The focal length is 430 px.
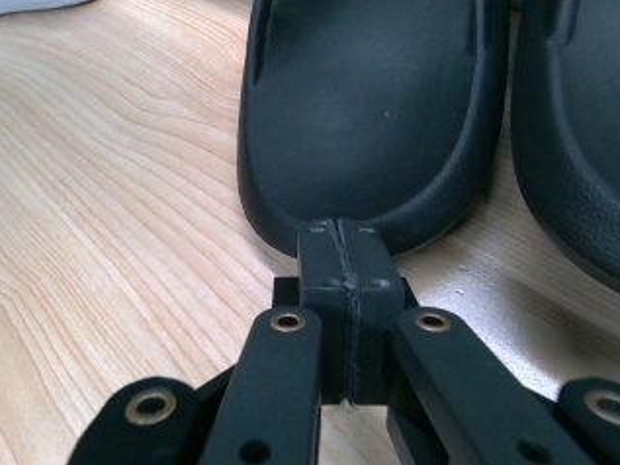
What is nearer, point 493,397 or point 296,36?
point 493,397

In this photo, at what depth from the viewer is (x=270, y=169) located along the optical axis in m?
0.13

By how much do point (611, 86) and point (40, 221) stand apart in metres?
0.22

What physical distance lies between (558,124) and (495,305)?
0.05 meters

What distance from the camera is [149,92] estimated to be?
226 mm

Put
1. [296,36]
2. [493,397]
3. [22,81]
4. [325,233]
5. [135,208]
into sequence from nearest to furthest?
[493,397] → [325,233] → [296,36] → [135,208] → [22,81]

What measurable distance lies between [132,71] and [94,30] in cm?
7.2

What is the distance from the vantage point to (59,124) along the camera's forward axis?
23.6cm

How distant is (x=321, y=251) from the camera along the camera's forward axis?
90 mm

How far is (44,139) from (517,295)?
244mm

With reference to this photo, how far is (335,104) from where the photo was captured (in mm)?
139

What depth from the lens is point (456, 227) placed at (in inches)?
5.53

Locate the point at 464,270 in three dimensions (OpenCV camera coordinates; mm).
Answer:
(48, 12, 132)

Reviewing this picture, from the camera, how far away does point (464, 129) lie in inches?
4.03

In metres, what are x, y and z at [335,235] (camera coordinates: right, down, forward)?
(0.006, 0.001, 0.096)

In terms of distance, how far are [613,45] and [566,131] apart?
33 millimetres

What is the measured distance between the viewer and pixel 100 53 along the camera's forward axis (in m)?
0.26

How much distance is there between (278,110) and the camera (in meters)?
0.15

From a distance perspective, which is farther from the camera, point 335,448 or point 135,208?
point 135,208

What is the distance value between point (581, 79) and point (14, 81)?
0.32m

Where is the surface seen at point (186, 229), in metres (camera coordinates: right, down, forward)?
(-0.050, -0.001, 0.170)

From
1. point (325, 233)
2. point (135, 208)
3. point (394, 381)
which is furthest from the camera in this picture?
point (135, 208)

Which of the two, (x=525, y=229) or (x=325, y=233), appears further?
(x=525, y=229)
